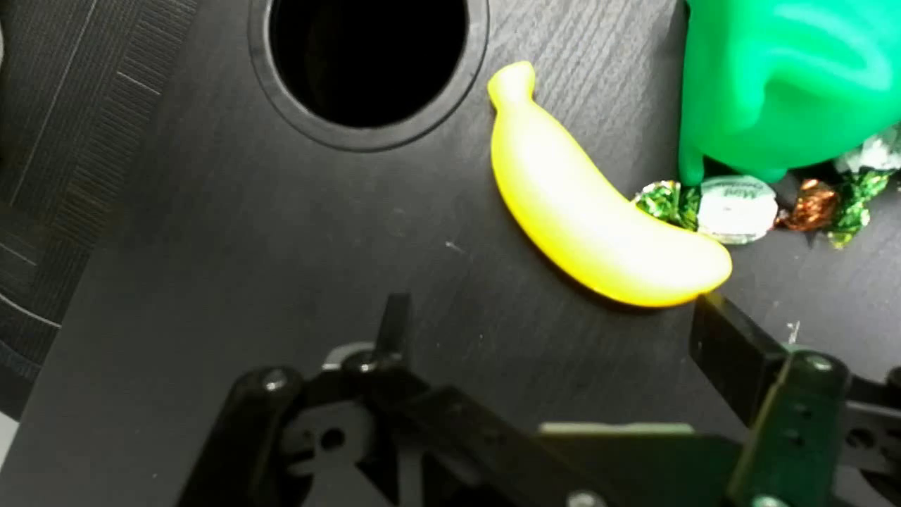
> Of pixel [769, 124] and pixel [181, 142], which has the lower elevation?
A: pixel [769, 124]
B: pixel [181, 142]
B
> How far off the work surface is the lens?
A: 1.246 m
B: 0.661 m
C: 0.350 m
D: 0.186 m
D
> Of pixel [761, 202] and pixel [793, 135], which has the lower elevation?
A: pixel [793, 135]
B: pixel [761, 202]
B
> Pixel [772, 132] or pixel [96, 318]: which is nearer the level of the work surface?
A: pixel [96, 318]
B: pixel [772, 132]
A
